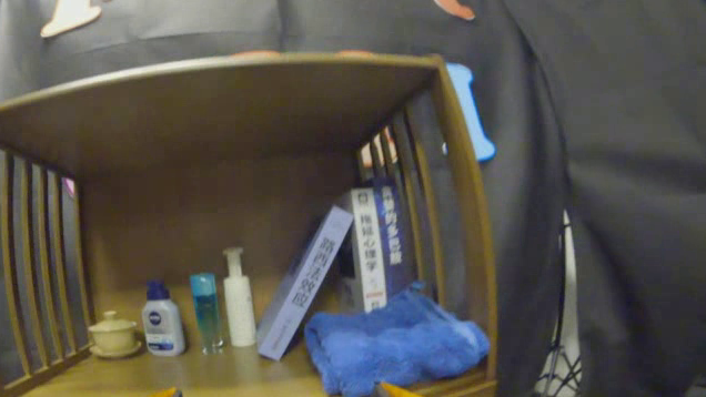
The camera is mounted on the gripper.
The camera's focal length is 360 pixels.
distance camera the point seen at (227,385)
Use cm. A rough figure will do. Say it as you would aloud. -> Thirty-four centimetres.
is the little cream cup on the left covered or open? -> It's covered with a lid.
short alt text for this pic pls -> Wooden shelf with toiletries, books and a towel
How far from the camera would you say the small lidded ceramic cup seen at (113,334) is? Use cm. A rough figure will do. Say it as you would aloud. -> Forty-four centimetres.
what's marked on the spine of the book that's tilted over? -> Dark Chinese characters
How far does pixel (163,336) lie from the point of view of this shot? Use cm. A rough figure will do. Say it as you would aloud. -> Forty-eight centimetres.
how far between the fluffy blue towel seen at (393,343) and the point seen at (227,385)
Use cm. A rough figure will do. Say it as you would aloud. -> Twenty centimetres.
